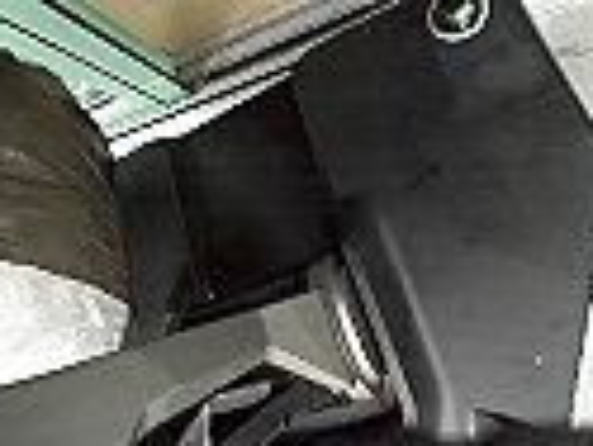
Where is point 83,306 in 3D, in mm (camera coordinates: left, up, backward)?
(156, -61, -308)

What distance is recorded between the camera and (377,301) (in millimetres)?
386

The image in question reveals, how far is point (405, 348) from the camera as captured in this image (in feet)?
1.249

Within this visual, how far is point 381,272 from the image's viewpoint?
40.3cm

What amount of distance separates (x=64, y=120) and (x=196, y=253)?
21.0cm

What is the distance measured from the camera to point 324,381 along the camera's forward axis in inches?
11.74

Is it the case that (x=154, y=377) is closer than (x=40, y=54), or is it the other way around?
(x=154, y=377)

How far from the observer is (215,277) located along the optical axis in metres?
0.496

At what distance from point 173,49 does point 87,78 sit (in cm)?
17.9

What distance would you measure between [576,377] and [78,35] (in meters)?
0.700

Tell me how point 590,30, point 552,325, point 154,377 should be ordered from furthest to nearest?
point 590,30 → point 552,325 → point 154,377

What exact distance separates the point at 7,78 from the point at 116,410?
31.8 cm

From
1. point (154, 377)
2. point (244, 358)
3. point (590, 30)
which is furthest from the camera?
point (590, 30)

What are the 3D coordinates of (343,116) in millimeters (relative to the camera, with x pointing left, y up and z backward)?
(-50, 113, -454)

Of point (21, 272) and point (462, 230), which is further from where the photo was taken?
point (462, 230)

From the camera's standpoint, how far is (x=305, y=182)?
46.4 cm

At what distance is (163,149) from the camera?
562 mm

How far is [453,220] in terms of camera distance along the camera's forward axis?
39.4cm

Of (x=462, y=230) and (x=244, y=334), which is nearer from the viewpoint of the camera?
(x=244, y=334)

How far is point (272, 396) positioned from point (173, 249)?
305 millimetres

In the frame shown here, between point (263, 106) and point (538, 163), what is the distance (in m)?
0.295

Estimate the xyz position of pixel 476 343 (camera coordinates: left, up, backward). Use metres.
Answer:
(-0.152, -0.103, -0.367)

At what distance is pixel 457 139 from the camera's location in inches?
15.92
